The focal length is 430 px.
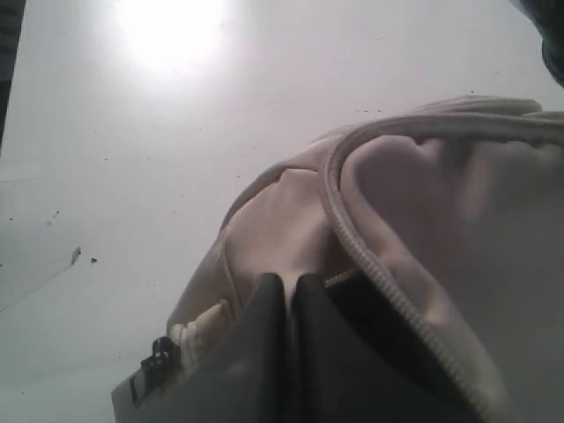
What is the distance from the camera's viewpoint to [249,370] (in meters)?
0.074

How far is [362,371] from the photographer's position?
7.2 centimetres

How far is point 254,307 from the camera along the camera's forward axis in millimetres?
97

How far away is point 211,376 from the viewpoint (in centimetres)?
7.2

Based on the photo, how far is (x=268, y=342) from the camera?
8.4 cm

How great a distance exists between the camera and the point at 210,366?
0.076 m

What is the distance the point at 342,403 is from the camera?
0.206 ft

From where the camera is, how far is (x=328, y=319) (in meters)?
0.091
